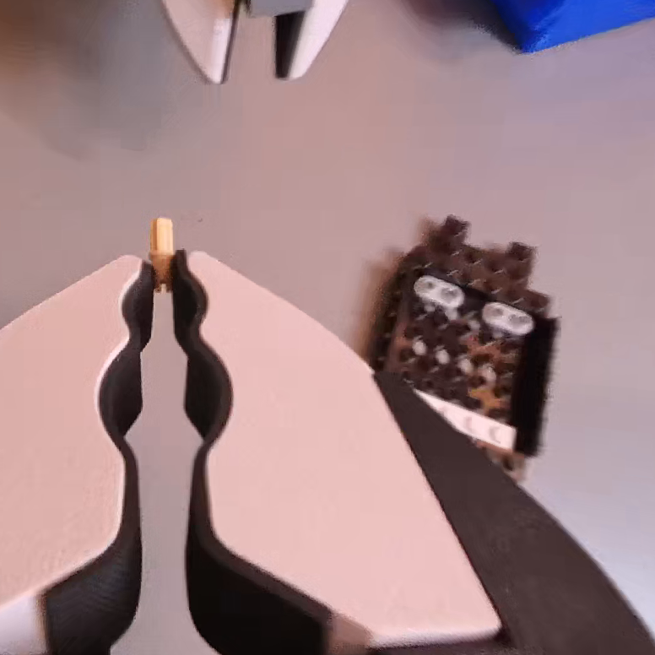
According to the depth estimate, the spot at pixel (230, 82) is ten inches from the camera.
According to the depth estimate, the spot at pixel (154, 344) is eight inches from the camera.
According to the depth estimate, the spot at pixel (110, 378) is four inches from the camera.
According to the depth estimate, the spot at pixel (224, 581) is three inches from the camera.
